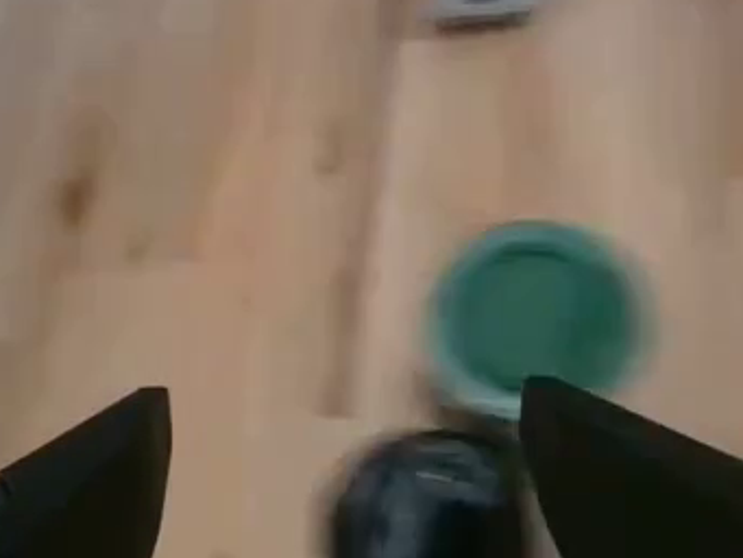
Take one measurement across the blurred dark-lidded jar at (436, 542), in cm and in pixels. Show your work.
Actual span ≈ 3.8 cm
Edge pixels: (329, 551), (526, 536)
Apparent span = √((526 − 329)² + (551 − 536)²) = 198 px
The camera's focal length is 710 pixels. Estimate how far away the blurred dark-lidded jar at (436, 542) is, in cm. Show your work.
Depth = focal length × actual span ÷ apparent span = 710 × 3.8 ÷ 198 = 13.6 cm
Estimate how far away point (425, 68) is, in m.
0.298
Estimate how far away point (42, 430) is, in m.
0.283
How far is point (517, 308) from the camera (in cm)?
14.6
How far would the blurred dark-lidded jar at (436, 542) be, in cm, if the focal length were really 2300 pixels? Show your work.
Depth = focal length × actual span ÷ apparent span = 2300 × 3.8 ÷ 198 = 44.1 cm
